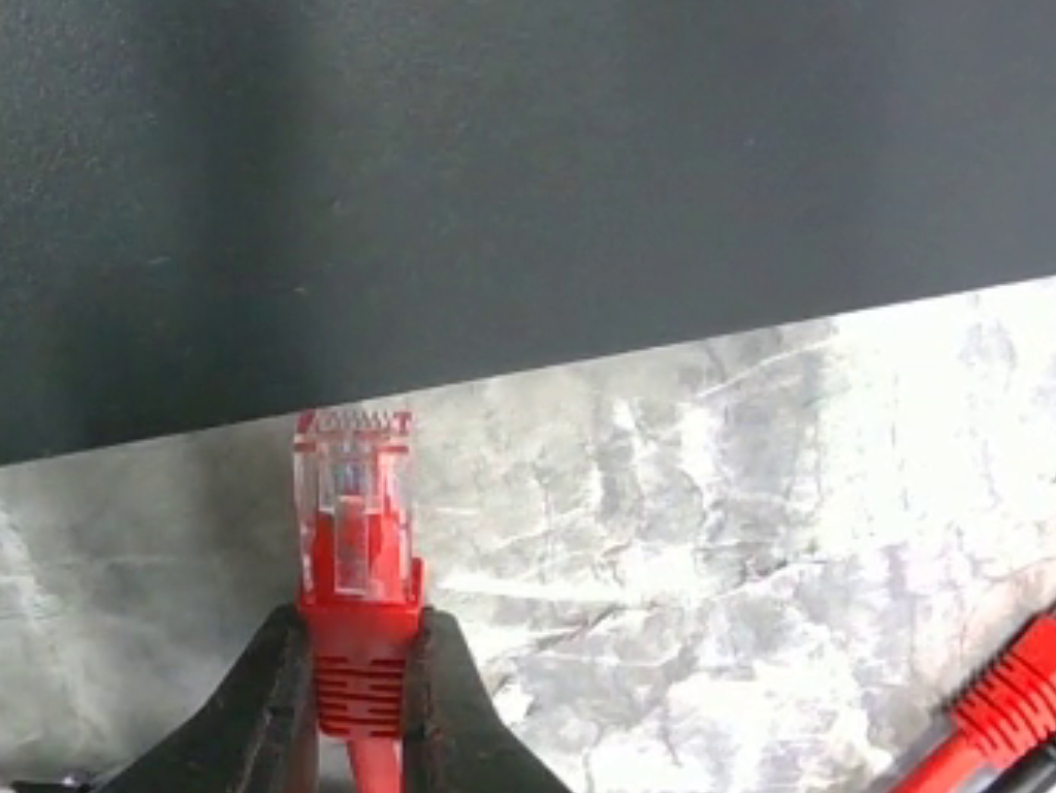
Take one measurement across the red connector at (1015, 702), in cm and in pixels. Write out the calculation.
Actual size ≈ 1.3 cm
Edges: (983, 670), (1048, 736)
Size in pixels = √((1048 - 983)² + (736 - 670)²) = 93 px
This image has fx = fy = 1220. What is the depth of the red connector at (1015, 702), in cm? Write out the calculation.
Depth = focal length · actual size / size in pixels = 1220 · 1.3 / 93 = 17.1 cm
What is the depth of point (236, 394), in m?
0.110
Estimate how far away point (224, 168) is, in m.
0.101
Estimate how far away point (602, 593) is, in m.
0.161
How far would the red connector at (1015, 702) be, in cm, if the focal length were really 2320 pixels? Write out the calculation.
Depth = focal length · actual size / size in pixels = 2320 · 1.3 / 93 = 32.4 cm
